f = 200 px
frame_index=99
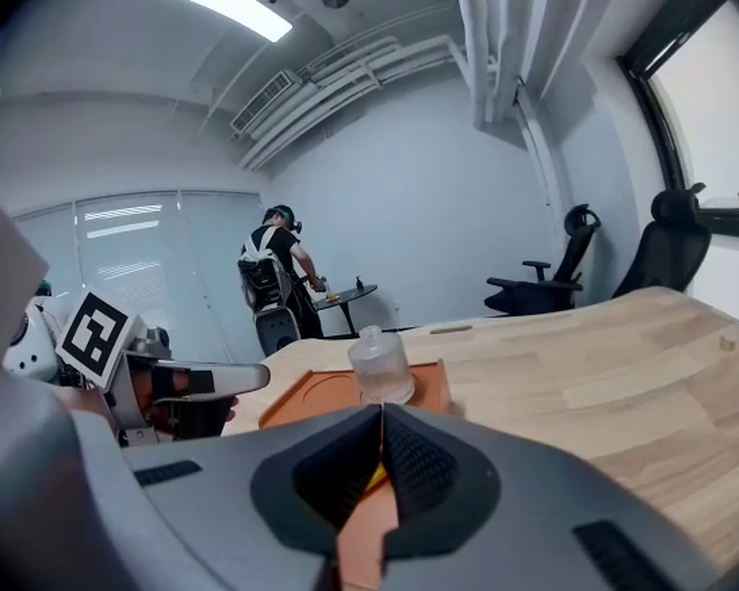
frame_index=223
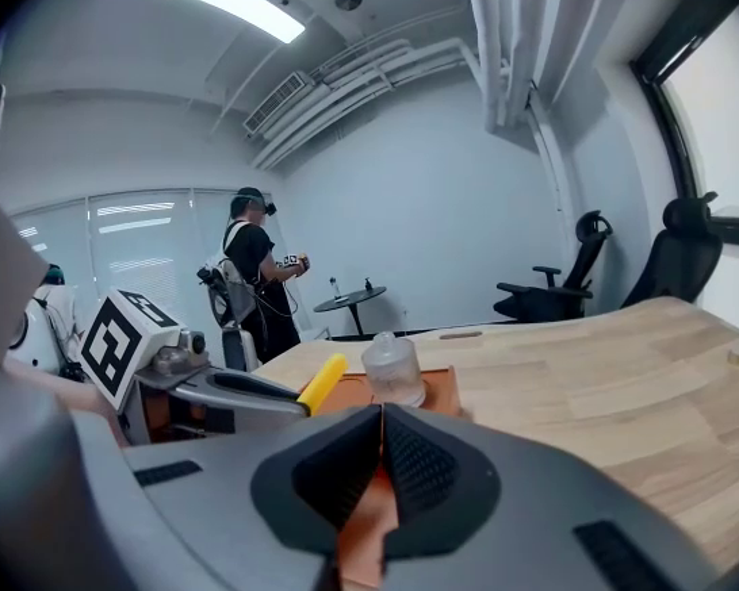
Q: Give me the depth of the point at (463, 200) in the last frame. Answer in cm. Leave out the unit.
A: 173
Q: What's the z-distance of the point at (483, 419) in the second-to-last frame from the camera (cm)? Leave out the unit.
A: 22
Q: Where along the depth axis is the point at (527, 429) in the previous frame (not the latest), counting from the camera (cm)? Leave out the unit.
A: 18
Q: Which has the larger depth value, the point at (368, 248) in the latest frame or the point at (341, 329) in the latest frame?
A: point at (341, 329) in the latest frame
